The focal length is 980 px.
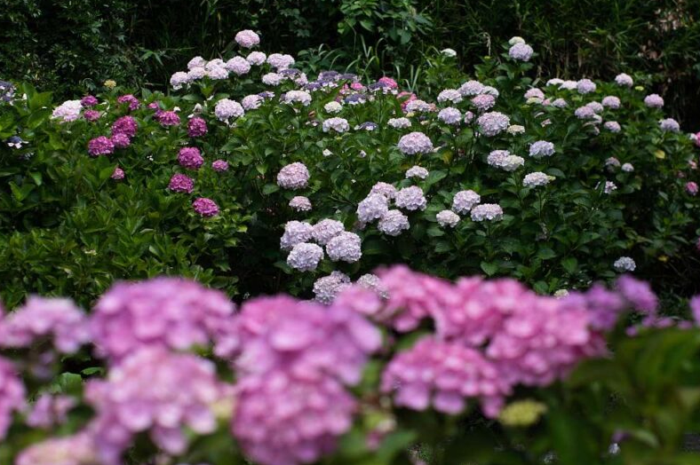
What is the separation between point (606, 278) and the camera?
14.5 ft

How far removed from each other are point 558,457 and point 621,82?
14.4 ft

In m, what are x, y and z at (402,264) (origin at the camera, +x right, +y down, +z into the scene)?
(0.21, 0.12, 3.85)

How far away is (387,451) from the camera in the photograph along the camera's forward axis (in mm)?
1027

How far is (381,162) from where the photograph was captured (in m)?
4.09

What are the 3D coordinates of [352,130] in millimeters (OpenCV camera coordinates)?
(10, -472, 4527)

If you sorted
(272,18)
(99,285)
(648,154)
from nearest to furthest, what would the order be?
(99,285), (648,154), (272,18)

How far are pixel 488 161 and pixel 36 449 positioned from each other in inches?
126

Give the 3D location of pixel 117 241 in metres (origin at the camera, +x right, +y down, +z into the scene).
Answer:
(-0.85, 0.03, 3.61)

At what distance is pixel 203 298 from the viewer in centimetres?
113

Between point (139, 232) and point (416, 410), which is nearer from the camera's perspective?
point (416, 410)

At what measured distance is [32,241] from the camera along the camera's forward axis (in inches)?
142

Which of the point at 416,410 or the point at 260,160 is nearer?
the point at 416,410

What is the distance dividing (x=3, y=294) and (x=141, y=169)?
3.86ft

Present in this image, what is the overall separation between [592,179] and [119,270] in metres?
2.43

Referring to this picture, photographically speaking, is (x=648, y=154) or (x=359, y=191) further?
(x=648, y=154)

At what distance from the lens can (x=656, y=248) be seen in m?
5.18

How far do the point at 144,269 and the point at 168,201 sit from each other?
20.4 inches

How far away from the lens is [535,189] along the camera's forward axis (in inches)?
161

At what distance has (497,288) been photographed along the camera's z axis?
121cm

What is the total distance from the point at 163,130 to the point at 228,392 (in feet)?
12.4

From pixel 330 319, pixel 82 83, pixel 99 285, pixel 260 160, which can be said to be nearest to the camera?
pixel 330 319

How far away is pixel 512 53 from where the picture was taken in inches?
179
